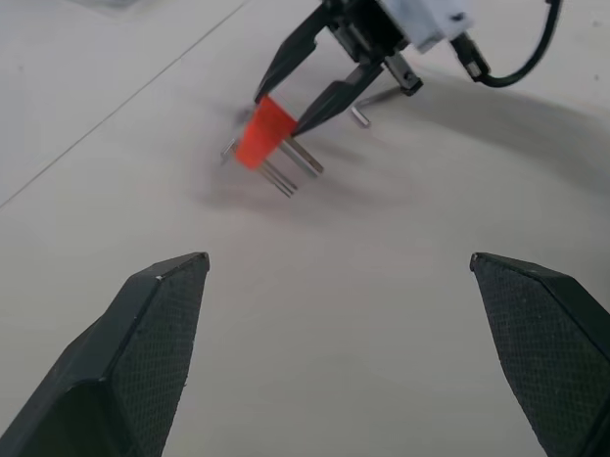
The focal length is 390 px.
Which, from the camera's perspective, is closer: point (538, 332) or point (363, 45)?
point (538, 332)

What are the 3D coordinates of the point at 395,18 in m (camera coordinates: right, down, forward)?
(0.047, -0.110, 0.201)

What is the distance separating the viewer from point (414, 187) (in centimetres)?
27.2

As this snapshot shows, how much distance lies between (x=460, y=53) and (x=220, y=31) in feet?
0.791

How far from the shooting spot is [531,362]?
7.7 centimetres

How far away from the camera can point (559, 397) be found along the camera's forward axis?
68mm

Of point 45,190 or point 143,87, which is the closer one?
point 45,190

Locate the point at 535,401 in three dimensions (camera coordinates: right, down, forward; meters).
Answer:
(0.045, 0.034, 0.075)

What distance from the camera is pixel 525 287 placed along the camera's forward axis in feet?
0.261

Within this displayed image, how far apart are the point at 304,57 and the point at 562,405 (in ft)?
0.809

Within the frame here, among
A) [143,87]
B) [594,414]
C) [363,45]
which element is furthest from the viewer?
[143,87]

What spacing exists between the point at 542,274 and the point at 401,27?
17.0 cm

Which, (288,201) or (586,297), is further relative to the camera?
(288,201)

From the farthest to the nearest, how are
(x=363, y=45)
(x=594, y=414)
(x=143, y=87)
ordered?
(x=143, y=87)
(x=363, y=45)
(x=594, y=414)

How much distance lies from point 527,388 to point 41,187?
0.303m

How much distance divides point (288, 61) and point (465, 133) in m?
0.151

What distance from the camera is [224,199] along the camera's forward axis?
10.24 inches

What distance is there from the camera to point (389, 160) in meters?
0.285

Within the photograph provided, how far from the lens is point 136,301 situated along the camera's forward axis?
68mm

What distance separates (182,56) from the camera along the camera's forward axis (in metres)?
0.365

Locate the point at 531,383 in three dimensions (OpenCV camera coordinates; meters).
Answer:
(0.046, 0.031, 0.077)

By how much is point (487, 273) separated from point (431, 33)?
149 mm

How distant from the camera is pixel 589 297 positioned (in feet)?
0.230
